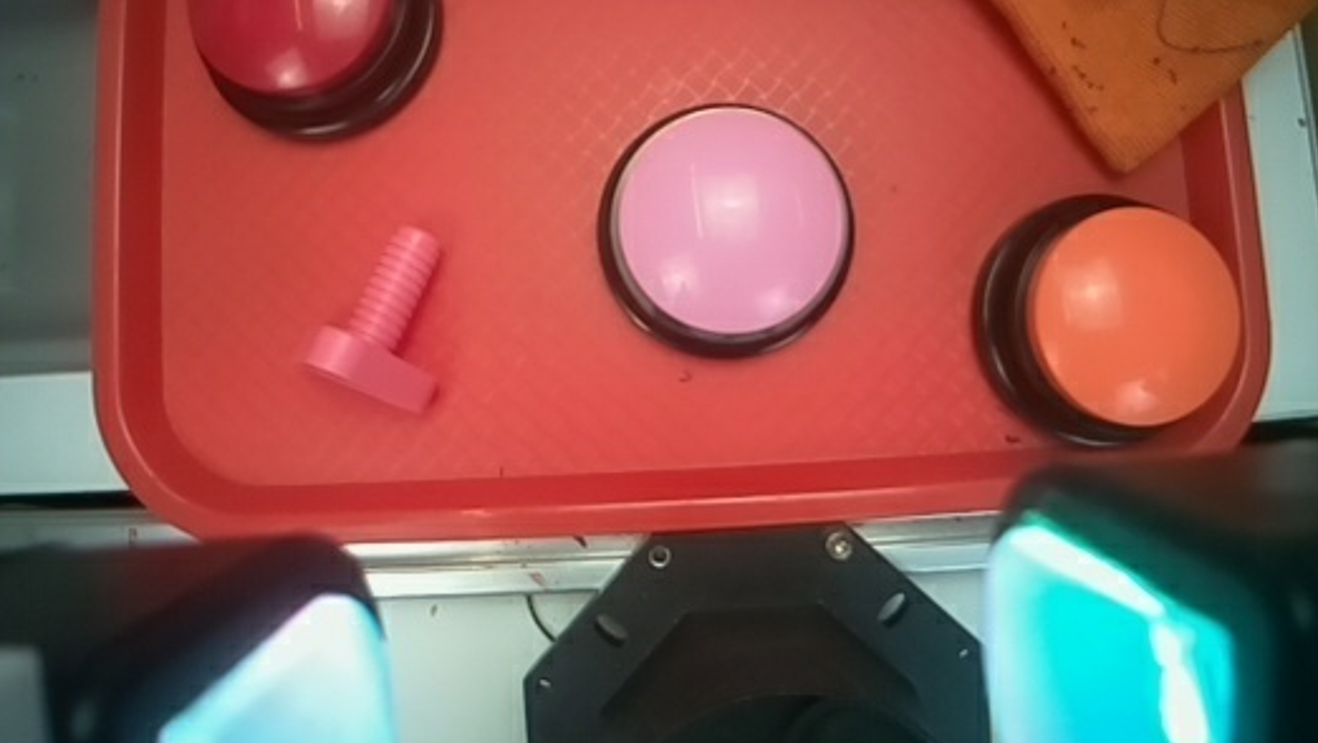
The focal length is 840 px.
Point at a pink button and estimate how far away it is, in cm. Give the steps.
Position in the image: (723, 226)
Edges: (613, 287), (839, 174)
Span in pixels = √((839 − 613)² + (287 − 174)²) = 253 px
Actual span ≈ 7.9 cm
Distance = focal length × actual span ÷ span in pixels = 840 × 7.9 ÷ 253 = 26.2 cm
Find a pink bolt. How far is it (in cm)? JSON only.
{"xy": [382, 319], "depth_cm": 26.5}
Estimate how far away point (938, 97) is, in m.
0.296
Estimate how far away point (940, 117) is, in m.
0.296
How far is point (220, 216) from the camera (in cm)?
28.6
